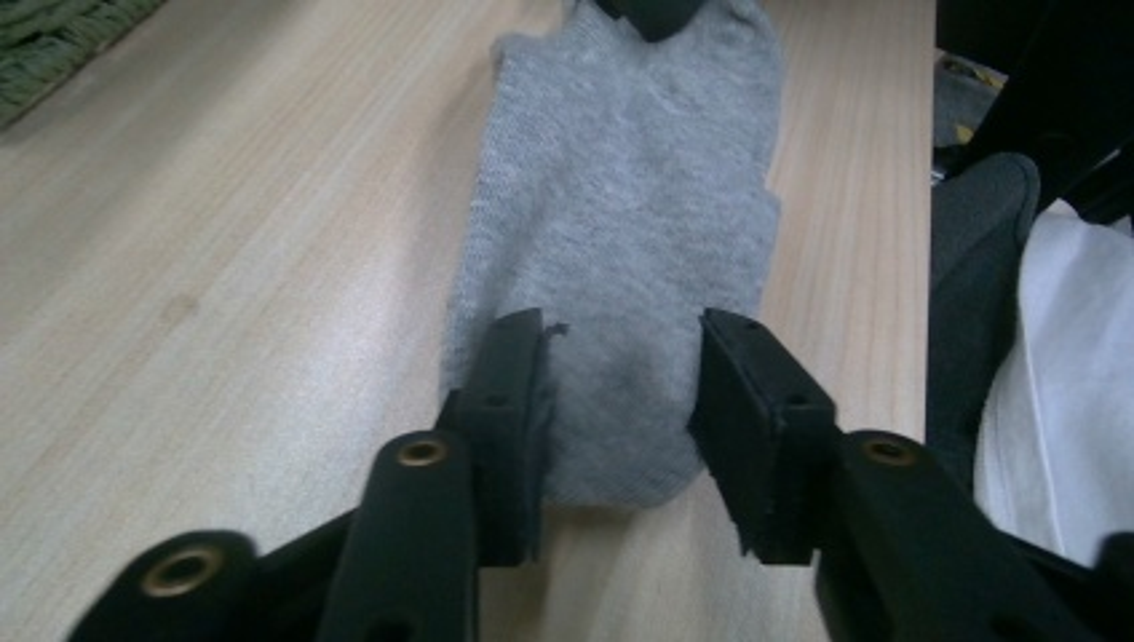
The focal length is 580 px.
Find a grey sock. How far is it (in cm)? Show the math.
Position in the image: (629, 228)
Endpoints: (468, 217), (766, 272)
Size in the image = sqrt((766 - 468)^2 + (272 - 217)^2) = 303 px
True size ≈ 6.2 cm
Depth = focal length * true size / size in the image = 580 * 6.2 / 303 = 11.9 cm
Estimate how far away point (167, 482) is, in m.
0.094
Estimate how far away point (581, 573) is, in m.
0.101
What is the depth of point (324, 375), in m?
0.107
